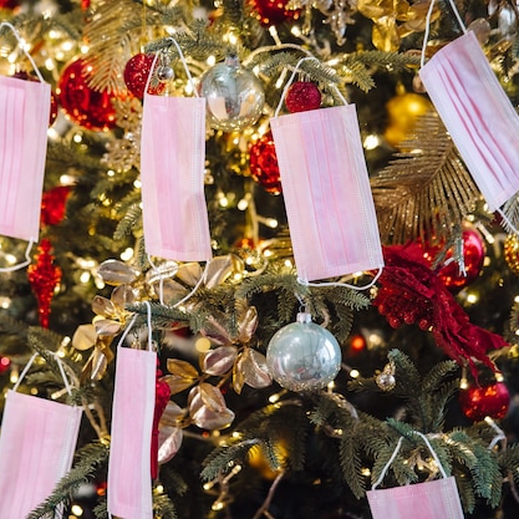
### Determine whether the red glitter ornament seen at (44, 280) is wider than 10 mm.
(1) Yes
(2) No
1

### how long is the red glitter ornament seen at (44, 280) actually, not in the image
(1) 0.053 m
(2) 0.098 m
2

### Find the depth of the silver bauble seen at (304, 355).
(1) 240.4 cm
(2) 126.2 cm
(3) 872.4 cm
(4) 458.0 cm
2

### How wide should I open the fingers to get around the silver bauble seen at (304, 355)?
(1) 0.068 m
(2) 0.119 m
1

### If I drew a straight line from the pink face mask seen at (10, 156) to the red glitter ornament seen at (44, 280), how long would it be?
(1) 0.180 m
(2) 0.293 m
1

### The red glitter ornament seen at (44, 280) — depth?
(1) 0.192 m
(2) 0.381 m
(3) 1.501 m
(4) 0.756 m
3

